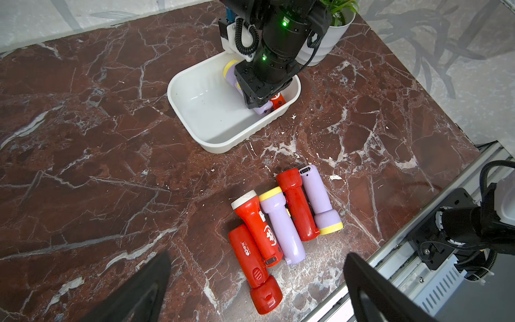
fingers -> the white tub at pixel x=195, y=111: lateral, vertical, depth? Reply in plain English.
Expressed in the hand's own frame, the displacement to the white tub at pixel x=195, y=111 is 13.1 centimeters to the left, 0.0 centimeters up and 32.8 centimeters forward.
